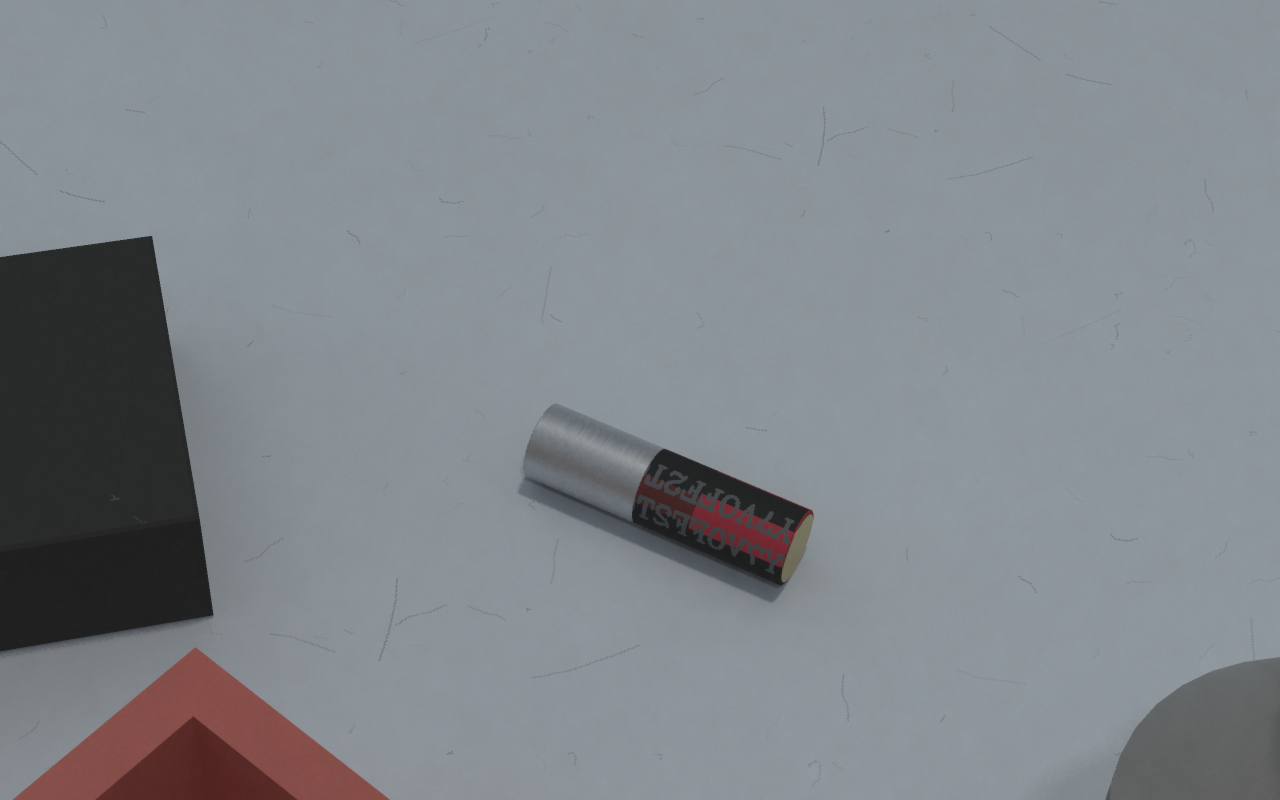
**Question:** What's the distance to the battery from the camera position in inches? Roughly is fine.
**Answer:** 22

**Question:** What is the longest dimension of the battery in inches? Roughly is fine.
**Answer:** 3

